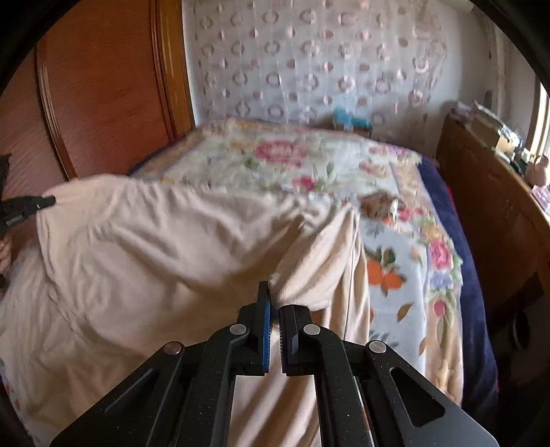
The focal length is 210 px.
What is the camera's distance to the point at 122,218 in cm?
21.6

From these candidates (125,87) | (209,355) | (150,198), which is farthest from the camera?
(125,87)

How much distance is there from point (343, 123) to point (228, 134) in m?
0.877

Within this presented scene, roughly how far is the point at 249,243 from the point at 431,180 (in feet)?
3.165

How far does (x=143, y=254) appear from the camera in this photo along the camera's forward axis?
0.602 ft

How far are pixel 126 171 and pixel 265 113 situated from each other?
1.277 metres

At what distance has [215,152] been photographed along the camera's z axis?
92.7cm

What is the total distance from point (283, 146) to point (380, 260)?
0.896 metres

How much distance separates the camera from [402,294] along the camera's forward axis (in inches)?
6.13

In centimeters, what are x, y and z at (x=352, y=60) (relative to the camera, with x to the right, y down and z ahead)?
(57.4, -129.4, 112.6)

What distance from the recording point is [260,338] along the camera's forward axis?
0.073 meters

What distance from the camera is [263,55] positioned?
127.0 cm

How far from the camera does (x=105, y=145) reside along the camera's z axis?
0.669 m

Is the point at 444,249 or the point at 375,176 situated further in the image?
the point at 375,176

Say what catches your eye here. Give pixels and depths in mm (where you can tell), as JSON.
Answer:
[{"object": "wooden wardrobe", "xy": [102, 96]}, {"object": "orange-print cloth", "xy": [388, 275], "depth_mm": 173}]

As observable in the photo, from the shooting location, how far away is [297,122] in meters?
1.641

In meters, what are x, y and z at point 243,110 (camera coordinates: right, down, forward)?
(-0.288, -1.102, 1.681)

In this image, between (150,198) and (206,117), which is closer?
(150,198)
